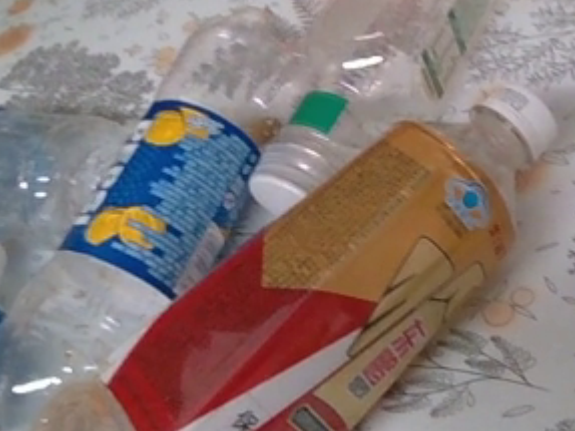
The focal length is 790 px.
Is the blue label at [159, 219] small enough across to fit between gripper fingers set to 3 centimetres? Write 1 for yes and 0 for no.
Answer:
0
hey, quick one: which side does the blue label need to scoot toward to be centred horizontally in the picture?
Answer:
right
